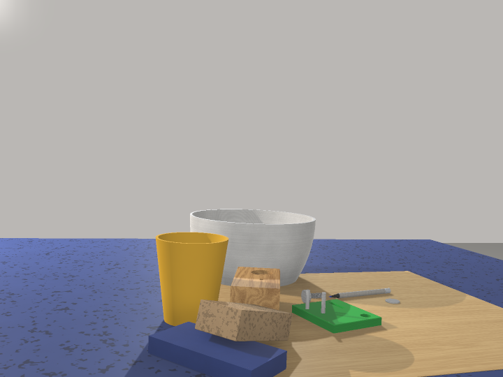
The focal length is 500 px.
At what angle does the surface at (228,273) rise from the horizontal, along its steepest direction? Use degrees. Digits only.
67

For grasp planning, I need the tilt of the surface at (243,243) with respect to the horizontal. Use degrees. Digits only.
82

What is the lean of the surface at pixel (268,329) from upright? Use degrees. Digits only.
0

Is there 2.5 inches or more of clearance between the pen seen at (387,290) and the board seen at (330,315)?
No

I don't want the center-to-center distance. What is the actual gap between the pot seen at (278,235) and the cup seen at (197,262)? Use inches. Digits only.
4.2

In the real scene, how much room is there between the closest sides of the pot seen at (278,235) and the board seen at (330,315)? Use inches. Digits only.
4.4

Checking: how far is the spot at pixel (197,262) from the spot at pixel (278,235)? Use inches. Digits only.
8.6

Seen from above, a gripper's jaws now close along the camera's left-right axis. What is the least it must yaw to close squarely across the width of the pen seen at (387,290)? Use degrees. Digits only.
64

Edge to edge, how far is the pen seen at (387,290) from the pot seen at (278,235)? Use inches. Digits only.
3.3

